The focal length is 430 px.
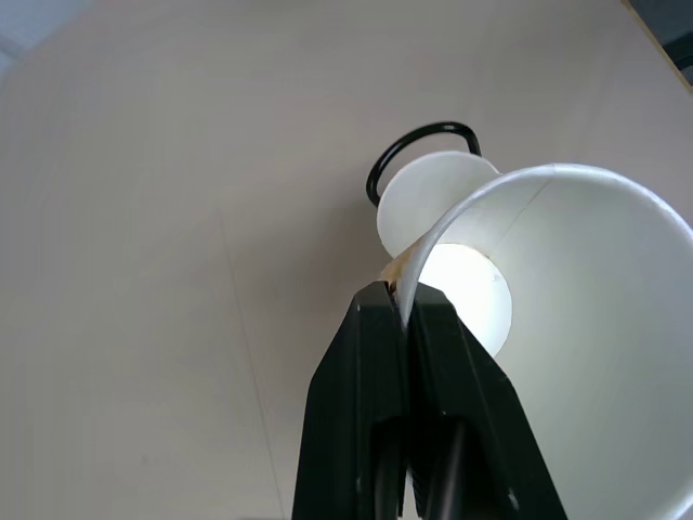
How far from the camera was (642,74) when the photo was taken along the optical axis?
11.75 inches

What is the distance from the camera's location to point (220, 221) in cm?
41.4

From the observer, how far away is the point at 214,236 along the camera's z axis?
414 millimetres

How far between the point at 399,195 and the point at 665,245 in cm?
17.7

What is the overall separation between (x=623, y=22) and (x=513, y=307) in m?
0.287

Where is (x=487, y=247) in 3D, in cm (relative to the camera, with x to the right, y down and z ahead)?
(4.8, -0.5, 14.5)

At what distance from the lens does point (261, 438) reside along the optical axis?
363mm

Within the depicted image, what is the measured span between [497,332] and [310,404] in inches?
4.30

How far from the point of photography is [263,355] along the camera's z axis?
373mm

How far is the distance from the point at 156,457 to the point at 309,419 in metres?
0.415

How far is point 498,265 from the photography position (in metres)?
0.150

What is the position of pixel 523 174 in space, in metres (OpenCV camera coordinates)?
(0.030, -0.015, 0.073)

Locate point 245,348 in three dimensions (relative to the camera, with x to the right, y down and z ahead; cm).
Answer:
(-9.1, 7.7, 38.2)

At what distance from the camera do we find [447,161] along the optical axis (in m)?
0.243

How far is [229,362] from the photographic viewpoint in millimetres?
386

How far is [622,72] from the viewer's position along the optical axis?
0.995ft
